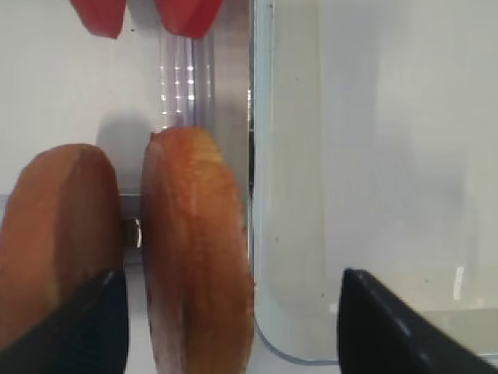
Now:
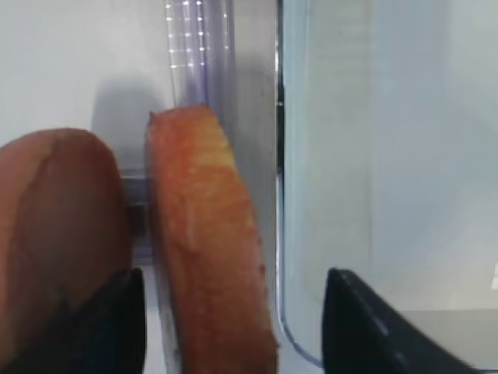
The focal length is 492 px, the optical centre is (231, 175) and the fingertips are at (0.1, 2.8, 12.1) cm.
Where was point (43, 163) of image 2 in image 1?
[75, 165]
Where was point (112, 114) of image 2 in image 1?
[113, 141]
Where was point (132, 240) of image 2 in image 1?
[123, 249]
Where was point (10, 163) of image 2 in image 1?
[49, 163]
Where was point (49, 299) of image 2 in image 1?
[77, 269]
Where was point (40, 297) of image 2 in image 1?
[71, 266]
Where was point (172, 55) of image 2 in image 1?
[164, 96]
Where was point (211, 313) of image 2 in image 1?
[207, 259]
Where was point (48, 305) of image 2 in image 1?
[77, 274]
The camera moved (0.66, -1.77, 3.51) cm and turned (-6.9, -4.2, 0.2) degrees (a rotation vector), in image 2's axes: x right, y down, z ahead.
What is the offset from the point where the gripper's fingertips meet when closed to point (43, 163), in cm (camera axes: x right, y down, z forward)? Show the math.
Same point in image 1: (75, 165)
Lens distortion: small
With the camera's turn undone = (75, 165) rotated by (6.9, 4.2, -0.2) degrees = (112, 107)
Disparity in x = 112 − 43 = 69 px
Pixels from centre = 112 − 231 = -119 px
Depth = (focal length × move right − pixels from centre × move ahead) / disparity = (492 × 0.66 − (-119) × 3.51) / 69 = (324.72 − (-417.69)) / 69 = 742.41 / 69 = 10.8 cm
Right of the camera = (x − centre x) × depth / focal length = (43 − 231) × 10.8 / 492 = -4.1 cm
Down from the camera = (y − centre y) × depth / focal length = (163 − 175) × 10.8 / 492 = -0.3 cm
From the fingertips = (right, down, depth) − fingertips = (-4.1, -0.3, 10.8) − (0.1, 2.8, 12.1) = (-4.2, -3.1, -1.3) cm
Is that point where the fingertips would close? no
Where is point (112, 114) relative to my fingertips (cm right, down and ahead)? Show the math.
Same point in image 1: (113, 141)
Lens distortion: small
With the camera's turn undone = (113, 141) rotated by (6.9, 4.2, -0.2) degrees = (149, 82)
Disparity in x = 149 − 112 = 37 px
Pixels from centre = 149 − 231 = -82 px
Depth = (focal length × move right − pixels from centre × move ahead) / disparity = (492 × 0.66 − (-82) × 3.51) / 37 = (324.72 − (-287.82)) / 37 = 612.54 / 37 = 16.6 cm
Right of the camera = (x − centre x) × depth / focal length = (112 − 231) × 16.6 / 492 = -4.0 cm
Down from the camera = (y − centre y) × depth / focal length = (114 − 175) × 16.6 / 492 = -2.1 cm
From the fingertips = (right, down, depth) − fingertips = (-4.0, -2.1, 16.6) − (0.1, 2.8, 12.1) = (-4.1, -4.9, 4.5) cm
Is that point where the fingertips would close? no
